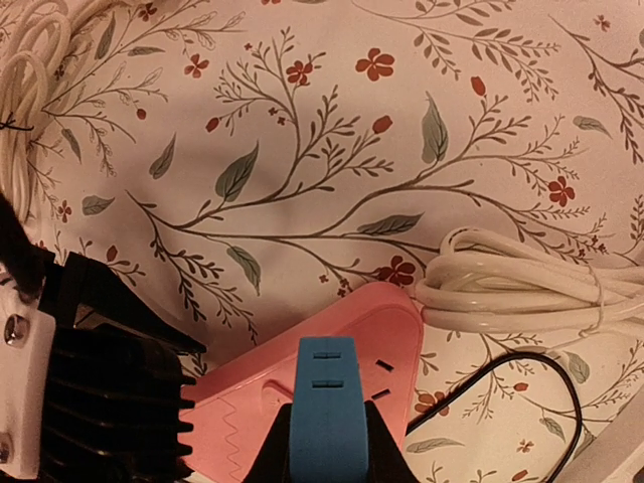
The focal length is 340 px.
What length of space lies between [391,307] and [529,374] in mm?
94

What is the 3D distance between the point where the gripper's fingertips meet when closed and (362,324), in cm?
4.2

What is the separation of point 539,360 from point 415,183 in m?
0.111

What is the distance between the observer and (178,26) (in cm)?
15.7

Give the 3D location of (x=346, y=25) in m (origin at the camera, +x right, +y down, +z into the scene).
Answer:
(0.011, -0.102, 0.142)

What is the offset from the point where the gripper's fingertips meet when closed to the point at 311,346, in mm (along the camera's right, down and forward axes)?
(-5, -21, 7)

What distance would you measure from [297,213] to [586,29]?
0.182 meters

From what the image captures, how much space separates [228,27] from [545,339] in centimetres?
22.8

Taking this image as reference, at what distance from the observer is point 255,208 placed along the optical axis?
16.1 cm

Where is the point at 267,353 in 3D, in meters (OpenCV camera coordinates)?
(-0.023, 0.047, 0.135)

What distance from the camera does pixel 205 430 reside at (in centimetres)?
13.0

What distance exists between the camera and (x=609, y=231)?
0.427ft

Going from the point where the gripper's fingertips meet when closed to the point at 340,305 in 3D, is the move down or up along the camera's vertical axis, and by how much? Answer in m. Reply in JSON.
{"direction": "up", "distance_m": 0.026}

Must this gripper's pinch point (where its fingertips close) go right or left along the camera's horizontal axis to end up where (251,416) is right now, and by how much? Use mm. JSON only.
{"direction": "left", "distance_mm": 31}

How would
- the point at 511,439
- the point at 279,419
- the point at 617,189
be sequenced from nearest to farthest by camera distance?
the point at 279,419 < the point at 617,189 < the point at 511,439

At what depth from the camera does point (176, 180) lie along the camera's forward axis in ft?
0.548

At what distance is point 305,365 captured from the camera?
0.092 metres

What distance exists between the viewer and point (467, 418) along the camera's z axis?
0.154 m

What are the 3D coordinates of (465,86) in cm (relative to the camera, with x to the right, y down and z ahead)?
(6.4, -7.0, 13.6)

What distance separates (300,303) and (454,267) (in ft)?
0.242

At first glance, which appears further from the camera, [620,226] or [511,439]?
[511,439]

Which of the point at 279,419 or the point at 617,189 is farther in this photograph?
the point at 617,189

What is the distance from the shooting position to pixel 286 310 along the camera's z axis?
164mm

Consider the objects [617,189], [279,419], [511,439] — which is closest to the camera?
[279,419]

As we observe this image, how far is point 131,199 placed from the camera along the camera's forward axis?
0.174 m

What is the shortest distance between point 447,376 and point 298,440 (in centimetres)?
11.2

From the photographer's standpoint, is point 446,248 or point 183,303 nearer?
point 446,248
